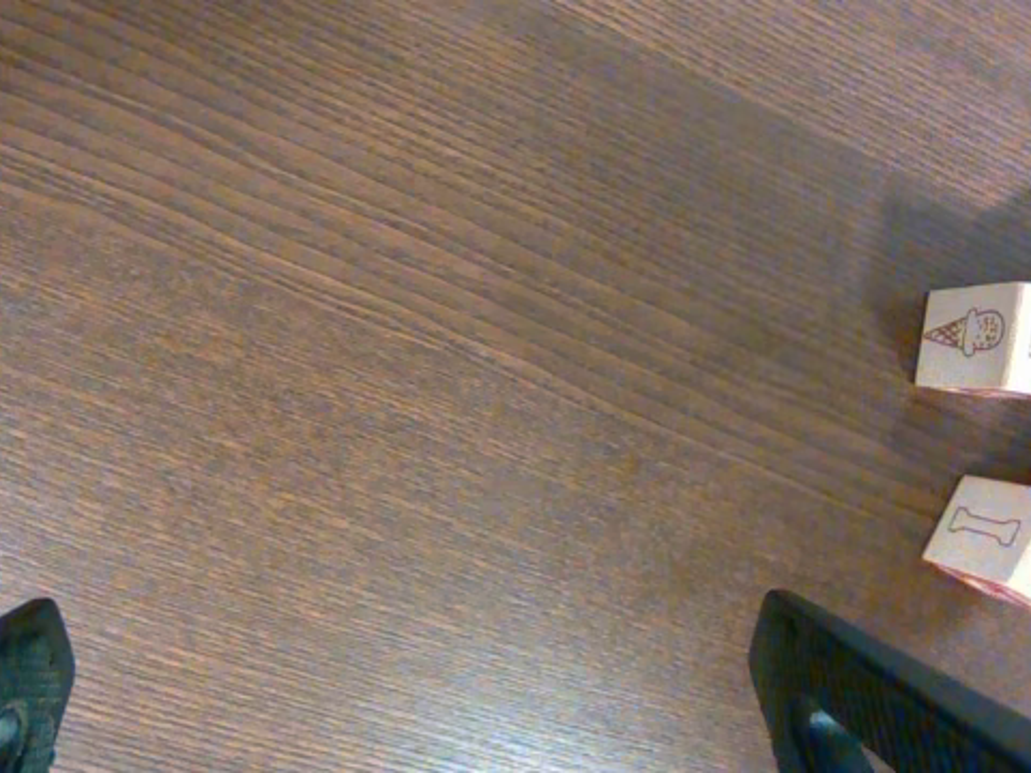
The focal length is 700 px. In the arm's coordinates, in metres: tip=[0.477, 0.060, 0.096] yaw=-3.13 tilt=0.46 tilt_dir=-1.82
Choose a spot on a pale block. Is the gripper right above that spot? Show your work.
Pale block: at (1008, 333)
Where the gripper would land: (366, 503)
Error right in the picture ≈ 0.175 m
Error up in the picture ≈ 0.050 m
Picture right, in the arm's axes = (cos(yaw), sin(yaw)) = (cos(-3.13), sin(-3.13)) = (-1.000, -0.012)
Picture up, in the arm's axes = (-sin(yaw), cos(yaw)) = (0.012, -1.000)
Move = error right × picture right + error up × picture up = 0.175 × (-1.000, -0.012) + 0.050 × (0.012, -1.000) = (-0.174, -0.052) m
Target = tip + move = (0.477, 0.060) + (-0.174, -0.052) = (0.303, 0.008) m
Length of the move = √((-0.174)² + (-0.052)²) = 0.182 m
Lined up (within 0.02 m)? 0.182 ≥ 0.02, so no
